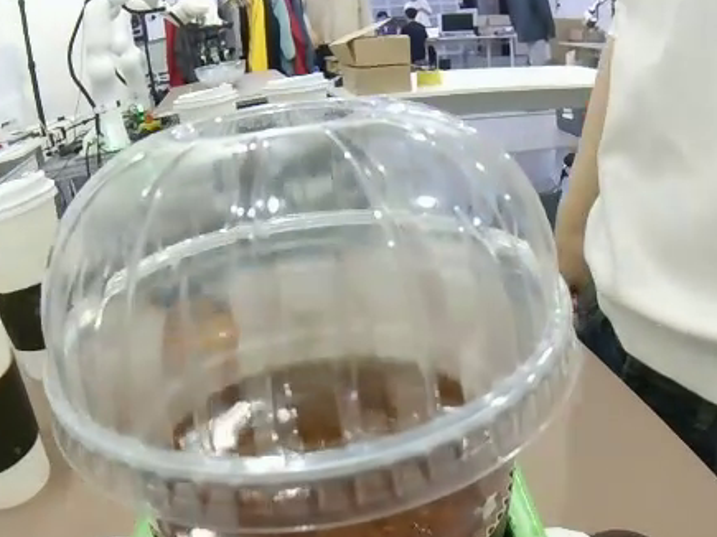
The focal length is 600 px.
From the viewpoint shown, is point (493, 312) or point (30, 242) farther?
point (30, 242)

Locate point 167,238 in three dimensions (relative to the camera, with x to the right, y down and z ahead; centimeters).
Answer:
(-3.0, -0.5, 9.1)

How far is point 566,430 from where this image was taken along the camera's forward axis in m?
0.355

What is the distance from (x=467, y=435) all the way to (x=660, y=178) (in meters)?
0.406

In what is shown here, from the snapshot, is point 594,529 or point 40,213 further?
point 40,213

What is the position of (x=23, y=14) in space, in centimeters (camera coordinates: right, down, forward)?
(-146.6, -116.1, 219.3)

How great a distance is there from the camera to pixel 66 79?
2.558 meters

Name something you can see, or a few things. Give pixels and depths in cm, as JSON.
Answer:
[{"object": "dome", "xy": [312, 348], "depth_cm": 8.9}]

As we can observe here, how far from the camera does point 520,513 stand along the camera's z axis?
111 mm

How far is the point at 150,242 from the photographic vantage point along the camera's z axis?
91mm

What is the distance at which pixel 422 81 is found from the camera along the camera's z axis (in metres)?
1.955

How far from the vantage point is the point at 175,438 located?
0.279ft

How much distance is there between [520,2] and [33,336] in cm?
610.6

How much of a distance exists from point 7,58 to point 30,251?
7.976 ft

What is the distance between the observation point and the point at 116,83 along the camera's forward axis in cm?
237.5

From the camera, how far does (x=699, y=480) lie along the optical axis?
296 millimetres

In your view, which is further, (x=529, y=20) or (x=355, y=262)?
(x=529, y=20)

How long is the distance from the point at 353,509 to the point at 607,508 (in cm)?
27.0
